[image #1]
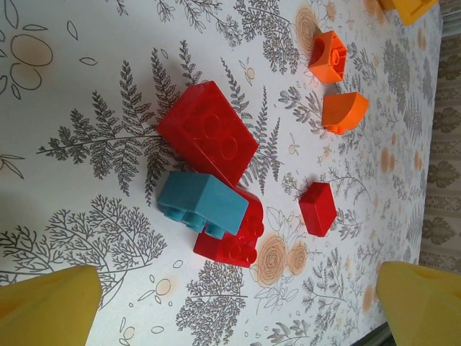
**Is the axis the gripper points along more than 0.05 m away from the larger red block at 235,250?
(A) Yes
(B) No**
B

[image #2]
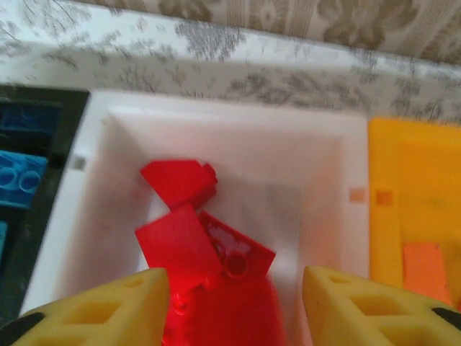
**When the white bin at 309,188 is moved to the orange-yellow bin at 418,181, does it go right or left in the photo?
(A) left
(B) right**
B

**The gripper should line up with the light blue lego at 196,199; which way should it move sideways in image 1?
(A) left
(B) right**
A

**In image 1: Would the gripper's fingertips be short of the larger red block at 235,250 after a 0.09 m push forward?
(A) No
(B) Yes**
A

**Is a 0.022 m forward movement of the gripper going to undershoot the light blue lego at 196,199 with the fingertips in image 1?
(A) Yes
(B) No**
A

